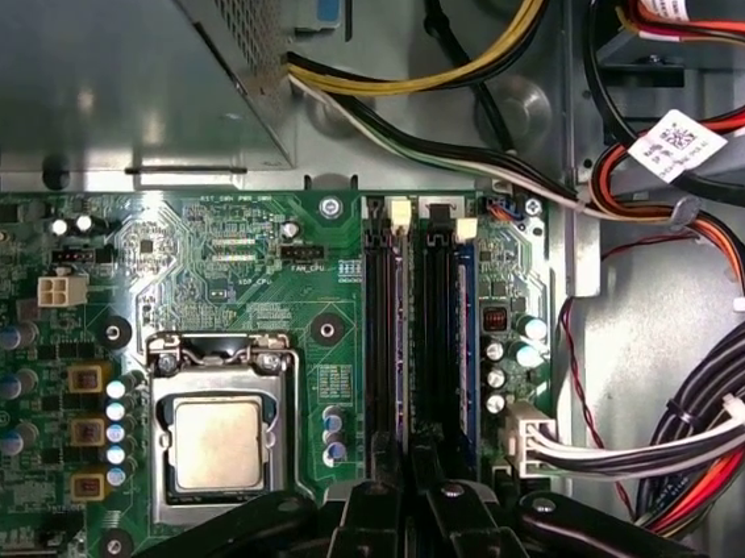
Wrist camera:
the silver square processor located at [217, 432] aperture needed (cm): 3.0
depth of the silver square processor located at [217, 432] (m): 0.178
